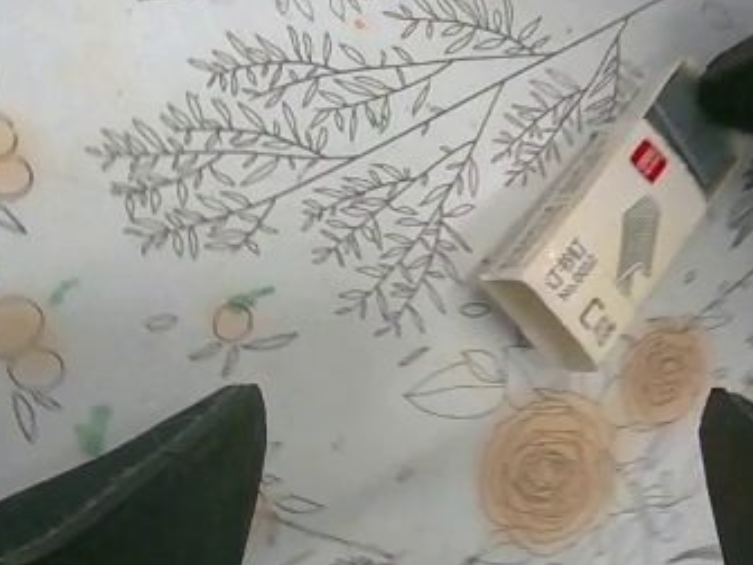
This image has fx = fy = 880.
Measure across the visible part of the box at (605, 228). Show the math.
Physical span ~ 7.4 cm
Edges: (529, 338), (695, 101)
Apparent span = sqrt((695 - 529)**2 + (338 - 101)**2) = 289 px
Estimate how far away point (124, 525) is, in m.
0.094
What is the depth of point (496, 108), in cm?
21.1
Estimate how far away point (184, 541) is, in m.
0.112
